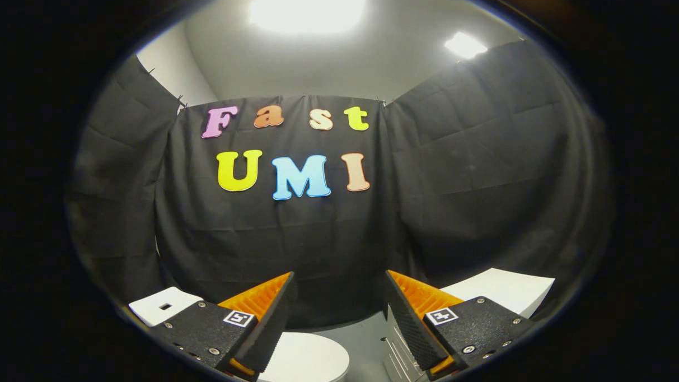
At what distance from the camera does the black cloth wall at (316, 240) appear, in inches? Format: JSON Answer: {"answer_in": 39.8}
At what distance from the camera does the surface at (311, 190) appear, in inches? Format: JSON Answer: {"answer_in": 43.0}
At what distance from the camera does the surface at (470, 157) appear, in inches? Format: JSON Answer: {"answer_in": 28.0}
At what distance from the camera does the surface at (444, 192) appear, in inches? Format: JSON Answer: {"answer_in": 32.7}
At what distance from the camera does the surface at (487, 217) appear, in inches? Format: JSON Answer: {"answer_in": 23.3}
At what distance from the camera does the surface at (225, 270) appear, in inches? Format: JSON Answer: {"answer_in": 33.1}
